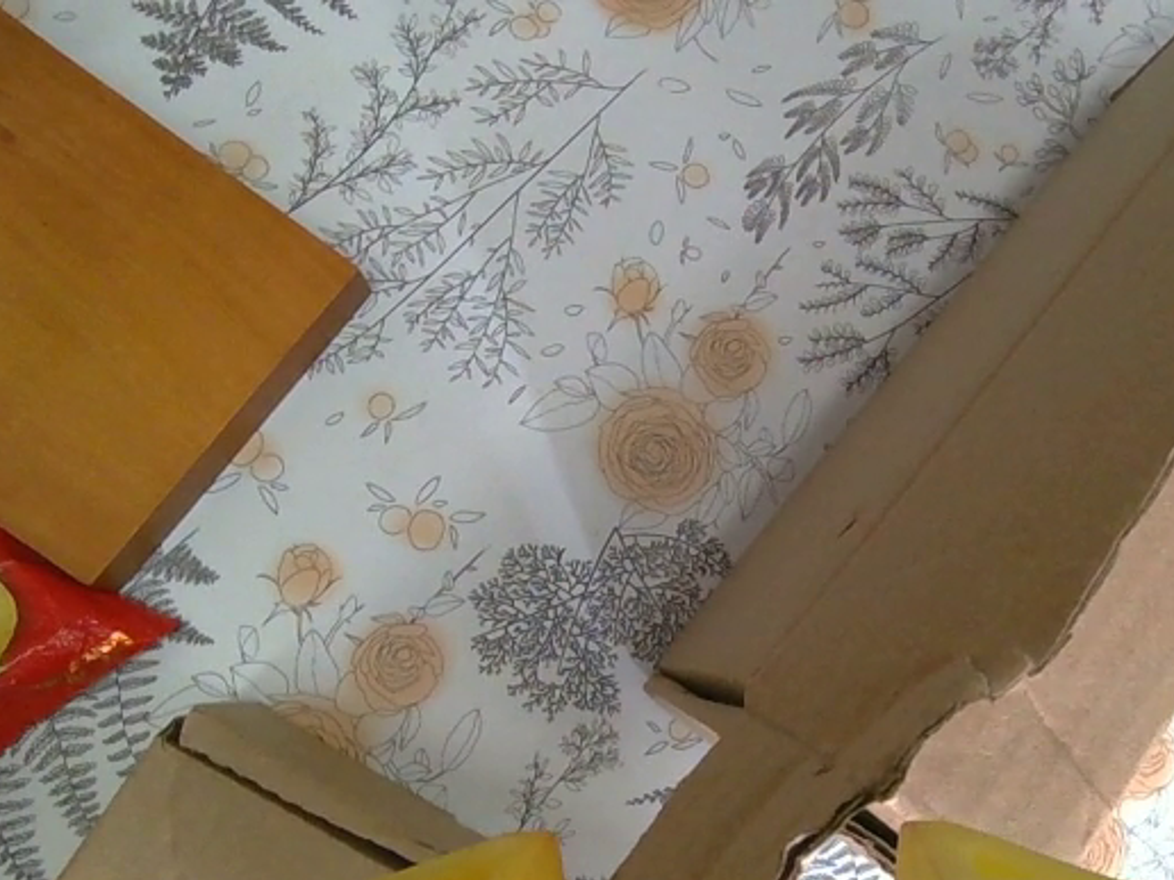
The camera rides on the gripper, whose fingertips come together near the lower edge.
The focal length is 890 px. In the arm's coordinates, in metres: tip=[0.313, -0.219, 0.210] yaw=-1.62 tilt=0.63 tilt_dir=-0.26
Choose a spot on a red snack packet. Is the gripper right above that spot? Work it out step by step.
Red snack packet: pixel (53, 635)
Where the gripper would land: (637, 753)
Gap right in the picture ≈ -0.162 m
Gap up in the picture ≈ 0.037 m
Picture right, in the arm's axes = (cos(yaw), sin(yaw)) = (cos(-1.62), sin(-1.62)) = (-0.049, -0.999)
Picture up, in the arm's axes = (-sin(yaw), cos(yaw)) = (0.999, -0.049)
Move = gap right × picture right + gap up × picture up = -0.162 × (-0.049, -0.999) + 0.037 × (0.999, -0.049) = (0.045, 0.160) m
New position = tip + move = (0.313, -0.219) + (0.045, 0.160) = (0.358, -0.059) m
Distance to move = √(0.045² + 0.160²) = 0.166 m
Lined up (within 0.02 m)? 0.166 ≥ 0.02, so no
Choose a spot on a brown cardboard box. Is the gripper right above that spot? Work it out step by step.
Brown cardboard box: pixel (240, 819)
Where the gripper would land: (637, 753)
Gap right in the picture ≈ -0.100 m
Gap up in the picture ≈ -0.010 m
Picture right, in the arm's axes = (cos(yaw), sin(yaw)) = (cos(-1.62), sin(-1.62)) = (-0.049, -0.999)
Picture up, in the arm's axes = (-sin(yaw), cos(yaw)) = (0.999, -0.049)
Move = gap right × picture right + gap up × picture up = -0.100 × (-0.049, -0.999) + (-0.010) × (0.999, -0.049) = (-0.005, 0.100) m
New position = tip + move = (0.313, -0.219) + (-0.005, 0.100) = (0.308, -0.119) m
Distance to move = √((-0.005)² + 0.100²) = 0.100 m
Lined up (within 0.02 m)? 0.100 ≥ 0.02, so no
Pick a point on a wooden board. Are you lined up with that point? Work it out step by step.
Wooden board: pixel (158, 305)
Where the gripper would land: (637, 753)
Gap right in the picture ≈ -0.142 m
Gap up in the picture ≈ 0.133 m
Picture right, in the arm's axes = (cos(yaw), sin(yaw)) = (cos(-1.62), sin(-1.62)) = (-0.049, -0.999)
Picture up, in the arm's axes = (-sin(yaw), cos(yaw)) = (0.999, -0.049)
Move = gap right × picture right + gap up × picture up = -0.142 × (-0.049, -0.999) + 0.133 × (0.999, -0.049) = (0.140, 0.135) m
New position = tip + move = (0.313, -0.219) + (0.140, 0.135) = (0.453, -0.084) m
Distance to move = √(0.140² + 0.135²) = 0.194 m
Lined up (within 0.02 m)? 0.194 ≥ 0.02, so no
